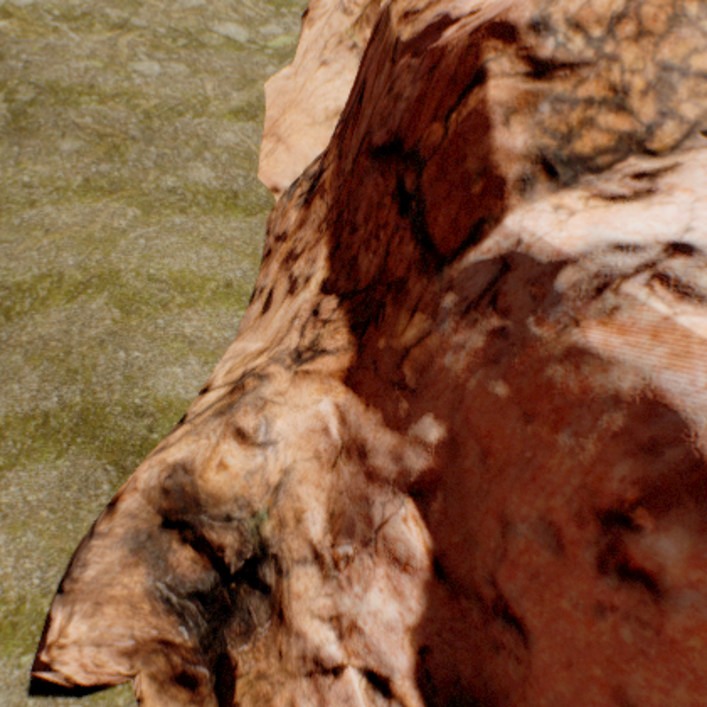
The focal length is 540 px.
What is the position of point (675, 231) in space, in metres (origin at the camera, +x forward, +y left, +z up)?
(4.01, -2.18, 0.81)

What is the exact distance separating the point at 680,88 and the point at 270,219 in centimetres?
900

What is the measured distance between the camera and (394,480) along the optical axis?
5.46 m

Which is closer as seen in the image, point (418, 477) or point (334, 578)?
point (418, 477)

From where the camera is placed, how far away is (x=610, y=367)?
3.79m

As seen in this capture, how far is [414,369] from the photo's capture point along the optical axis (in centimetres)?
576

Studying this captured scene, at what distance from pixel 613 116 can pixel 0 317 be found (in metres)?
10.5

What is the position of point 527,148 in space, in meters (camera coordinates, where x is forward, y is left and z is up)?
(5.11, -1.50, 1.77)

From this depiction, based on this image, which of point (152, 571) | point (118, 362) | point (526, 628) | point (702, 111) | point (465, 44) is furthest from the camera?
point (118, 362)

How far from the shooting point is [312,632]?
18.5ft

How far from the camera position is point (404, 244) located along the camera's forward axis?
6344mm

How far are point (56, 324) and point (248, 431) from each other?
17.2ft

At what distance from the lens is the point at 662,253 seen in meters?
3.94

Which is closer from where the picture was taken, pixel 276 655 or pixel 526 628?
pixel 526 628

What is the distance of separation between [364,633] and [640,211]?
4.44 meters

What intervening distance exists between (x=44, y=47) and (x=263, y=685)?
16.3 meters

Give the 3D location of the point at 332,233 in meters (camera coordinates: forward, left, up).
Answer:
(8.26, 0.36, 1.76)

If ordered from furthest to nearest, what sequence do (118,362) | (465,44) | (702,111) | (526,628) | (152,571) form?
(118,362) → (152,571) → (465,44) → (702,111) → (526,628)

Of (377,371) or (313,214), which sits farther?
(313,214)

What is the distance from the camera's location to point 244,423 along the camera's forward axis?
7299 millimetres

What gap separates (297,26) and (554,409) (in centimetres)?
1668

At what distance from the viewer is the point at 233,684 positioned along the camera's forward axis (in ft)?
20.4

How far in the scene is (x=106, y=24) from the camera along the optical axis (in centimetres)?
1522
